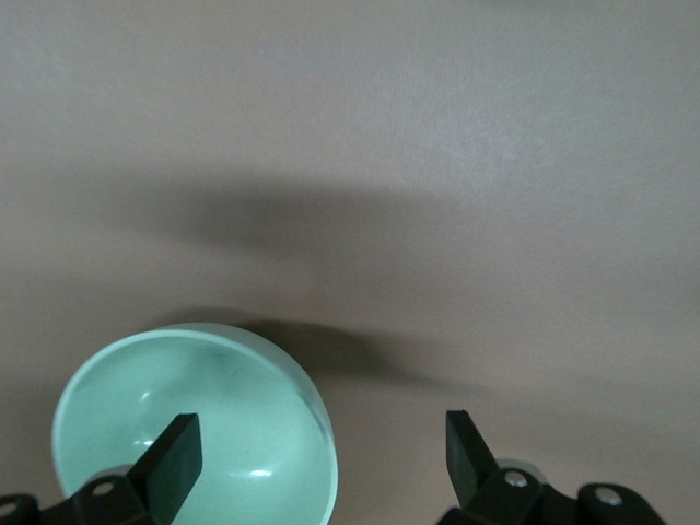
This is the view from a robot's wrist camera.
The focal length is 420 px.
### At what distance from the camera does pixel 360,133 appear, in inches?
~8.2in

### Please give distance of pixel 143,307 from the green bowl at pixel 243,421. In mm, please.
~86mm

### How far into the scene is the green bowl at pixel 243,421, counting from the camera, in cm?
~24.2cm

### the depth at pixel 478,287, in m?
~0.220m

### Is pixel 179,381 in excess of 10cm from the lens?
Yes

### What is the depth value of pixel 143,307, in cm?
~23.8cm

